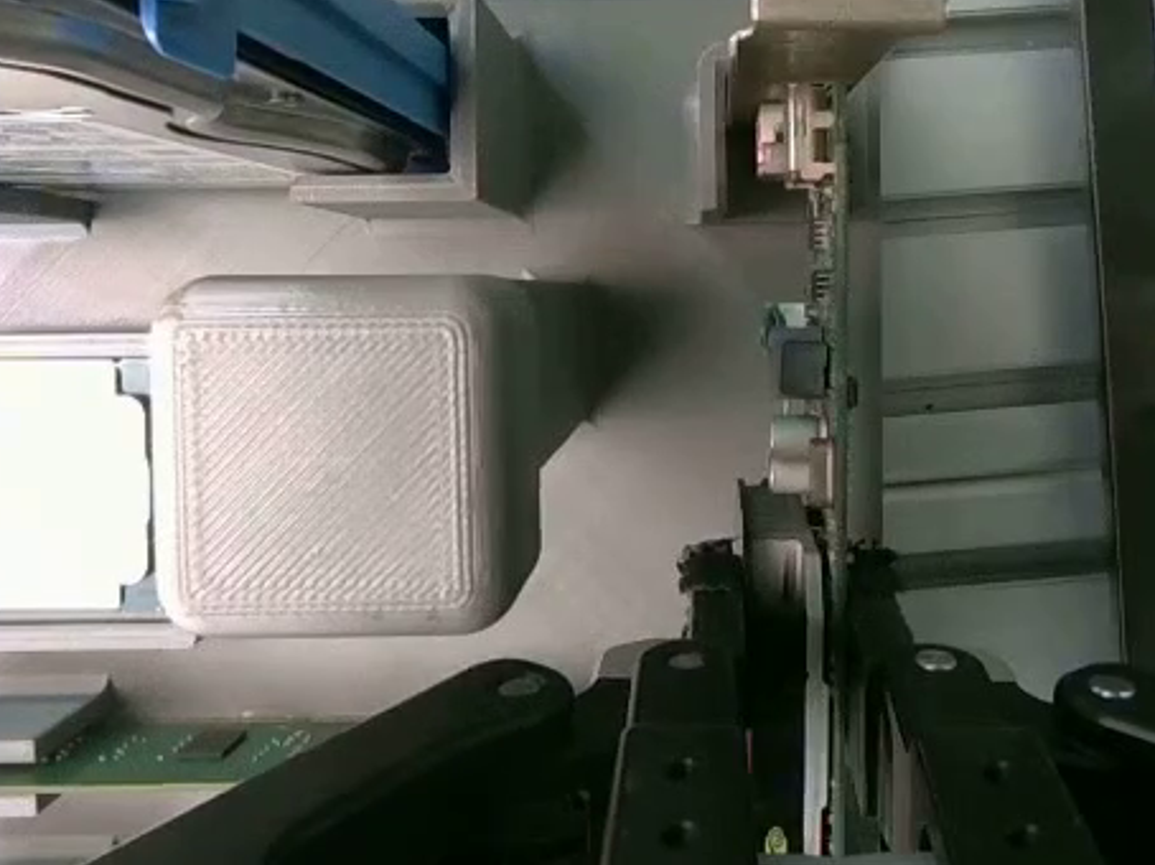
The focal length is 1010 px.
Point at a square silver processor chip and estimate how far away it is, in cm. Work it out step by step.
Location: (31, 487)
Edge pixels: (40, 359), (40, 611)
Span in pixels = 611 - 359 = 252 px
Real span ≈ 5.2 cm
Distance = focal length · real span / span in pixels = 1010 · 5.2 / 252 = 20.8 cm
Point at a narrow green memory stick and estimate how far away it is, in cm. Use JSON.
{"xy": [72, 754], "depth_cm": 19.9}
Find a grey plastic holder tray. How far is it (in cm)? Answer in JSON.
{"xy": [606, 438], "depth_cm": 21.9}
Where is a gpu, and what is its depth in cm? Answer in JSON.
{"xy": [807, 349], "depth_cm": 15.0}
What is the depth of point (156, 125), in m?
0.12
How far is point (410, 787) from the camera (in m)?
0.09
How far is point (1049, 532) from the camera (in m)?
0.23
